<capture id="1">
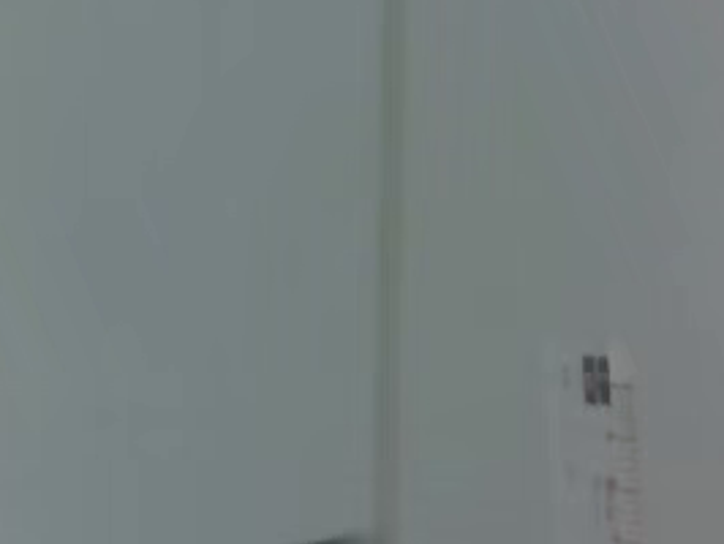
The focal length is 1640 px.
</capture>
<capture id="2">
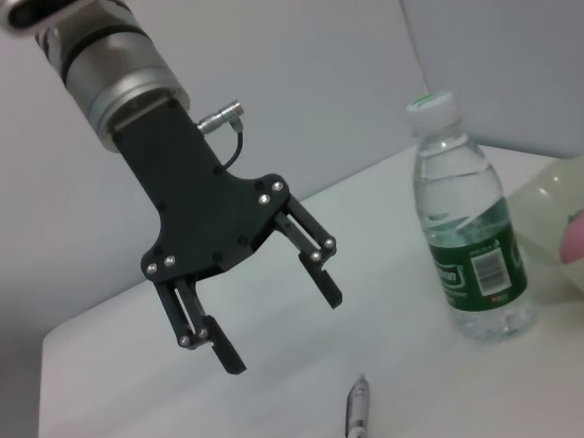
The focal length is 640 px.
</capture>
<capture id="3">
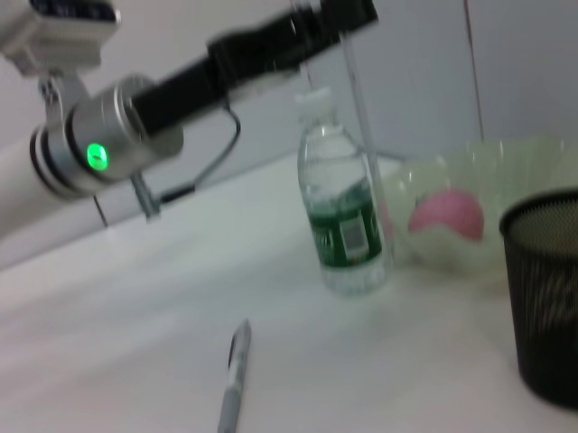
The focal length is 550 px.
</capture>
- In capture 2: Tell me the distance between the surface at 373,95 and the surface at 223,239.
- 60.4 centimetres.
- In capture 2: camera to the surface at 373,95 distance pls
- 91.5 centimetres.
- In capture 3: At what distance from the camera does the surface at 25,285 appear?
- 72.7 centimetres.
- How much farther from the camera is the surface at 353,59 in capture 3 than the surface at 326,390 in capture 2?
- 33.0 centimetres.
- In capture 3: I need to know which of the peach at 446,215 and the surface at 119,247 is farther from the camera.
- The surface at 119,247.
